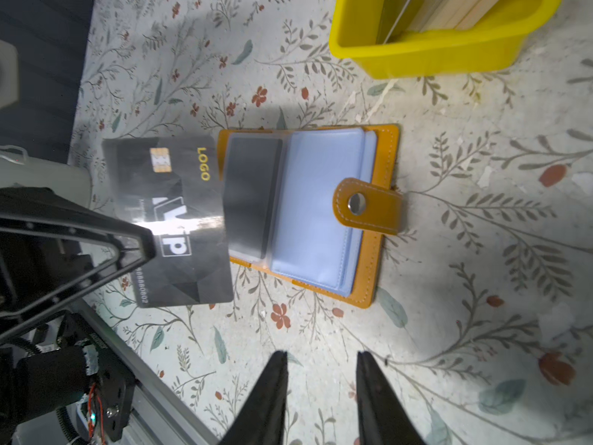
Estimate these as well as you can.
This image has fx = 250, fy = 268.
### Scanning the image from left to right, would you reach the black VIP credit card near (165, 184) before or after the gripper?
before

### Should a rope on the black VIP credit card near (165, 184) be pulled rightwards to centre it in the frame?
yes

